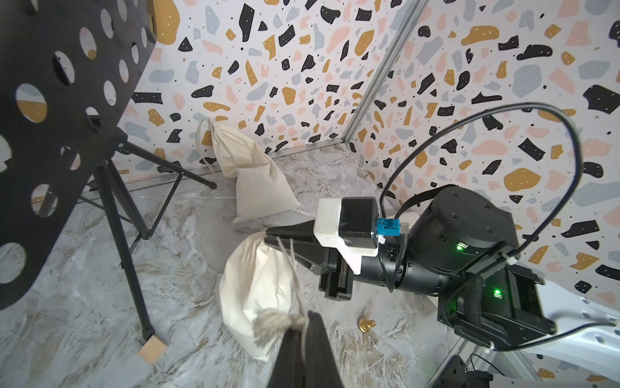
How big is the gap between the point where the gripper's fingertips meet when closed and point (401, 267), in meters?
0.17

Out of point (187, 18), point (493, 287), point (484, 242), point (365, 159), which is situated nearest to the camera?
point (484, 242)

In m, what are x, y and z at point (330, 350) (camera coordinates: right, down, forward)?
(0.008, 0.046, 0.072)

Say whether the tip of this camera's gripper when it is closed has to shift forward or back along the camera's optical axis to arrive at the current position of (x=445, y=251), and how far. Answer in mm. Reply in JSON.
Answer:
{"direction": "forward", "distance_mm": 92}

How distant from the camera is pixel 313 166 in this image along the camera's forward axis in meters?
0.77

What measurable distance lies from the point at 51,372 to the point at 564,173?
3.428 feet

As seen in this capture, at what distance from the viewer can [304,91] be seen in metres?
0.64

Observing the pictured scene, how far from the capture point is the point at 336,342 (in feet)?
1.63

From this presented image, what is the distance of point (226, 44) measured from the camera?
43.4 cm

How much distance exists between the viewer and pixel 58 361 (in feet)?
1.15

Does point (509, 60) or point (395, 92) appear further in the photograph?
point (395, 92)

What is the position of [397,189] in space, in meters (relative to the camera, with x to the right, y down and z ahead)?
(0.346, -0.043, 0.818)

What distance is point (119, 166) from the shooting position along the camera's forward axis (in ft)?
1.65

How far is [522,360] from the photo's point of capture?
0.64 m

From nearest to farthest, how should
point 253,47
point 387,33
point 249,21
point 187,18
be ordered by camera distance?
point 187,18, point 249,21, point 253,47, point 387,33

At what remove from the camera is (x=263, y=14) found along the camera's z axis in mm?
428

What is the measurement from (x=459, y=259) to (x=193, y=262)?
19.51 inches

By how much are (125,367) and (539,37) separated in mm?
1008

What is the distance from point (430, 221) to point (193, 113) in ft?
1.74

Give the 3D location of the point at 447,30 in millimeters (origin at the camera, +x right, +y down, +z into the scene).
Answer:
(376, -426, 577)

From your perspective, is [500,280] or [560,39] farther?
[560,39]

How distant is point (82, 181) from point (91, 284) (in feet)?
1.15

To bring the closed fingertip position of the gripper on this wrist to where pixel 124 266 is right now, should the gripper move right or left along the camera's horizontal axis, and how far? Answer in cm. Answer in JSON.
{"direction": "left", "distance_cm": 27.0}

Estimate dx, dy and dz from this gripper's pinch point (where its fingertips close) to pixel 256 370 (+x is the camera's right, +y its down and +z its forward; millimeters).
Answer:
(-97, 259, 332)

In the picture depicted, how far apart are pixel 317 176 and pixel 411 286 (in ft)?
1.79

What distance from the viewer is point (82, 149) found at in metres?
0.19

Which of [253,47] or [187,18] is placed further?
[253,47]
